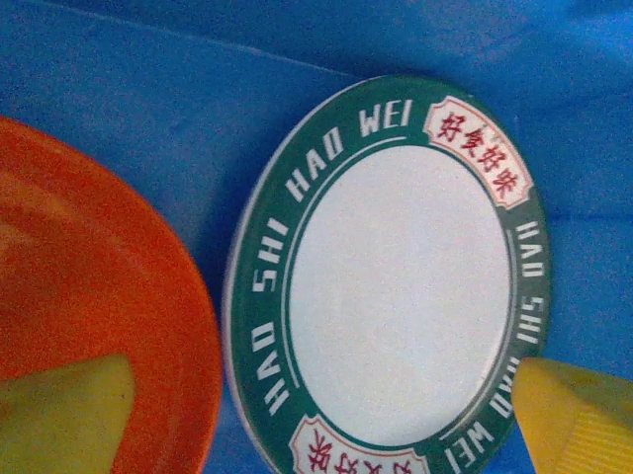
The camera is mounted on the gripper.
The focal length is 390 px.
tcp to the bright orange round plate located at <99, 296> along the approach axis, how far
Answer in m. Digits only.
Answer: 0.024
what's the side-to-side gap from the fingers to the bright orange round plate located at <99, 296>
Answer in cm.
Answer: 6.6 left
